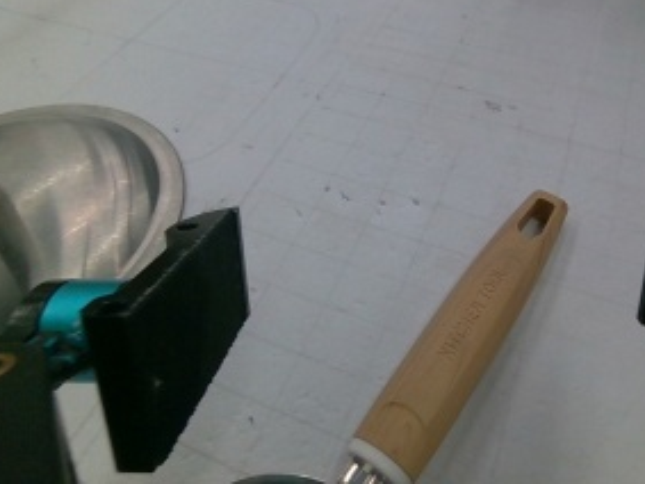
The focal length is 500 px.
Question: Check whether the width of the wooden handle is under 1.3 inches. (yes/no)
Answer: Yes

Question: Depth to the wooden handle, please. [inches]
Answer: 5.5 inches

